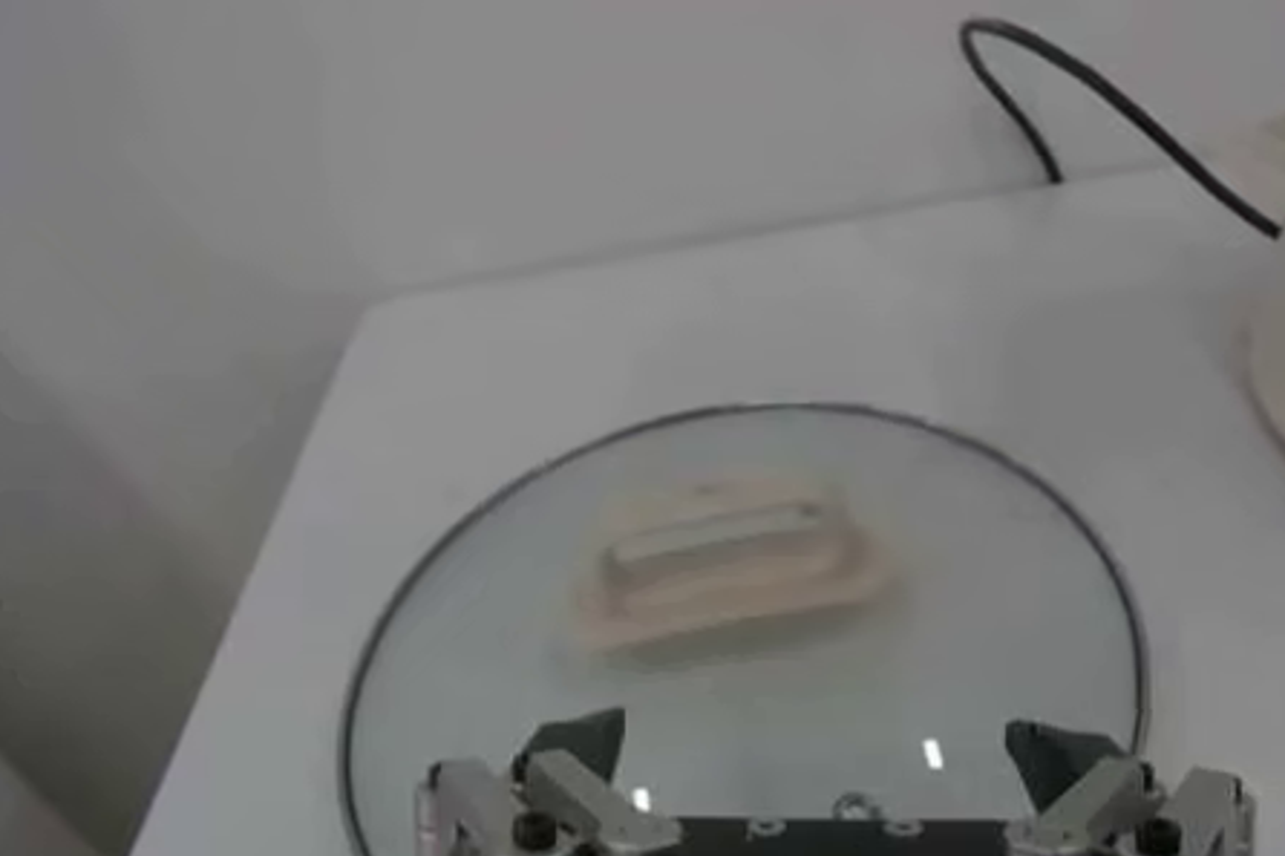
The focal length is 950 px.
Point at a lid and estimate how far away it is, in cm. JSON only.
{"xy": [805, 580], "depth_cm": 31.3}
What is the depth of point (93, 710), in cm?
76.8
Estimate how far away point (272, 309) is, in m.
0.59
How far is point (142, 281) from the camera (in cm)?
56.9
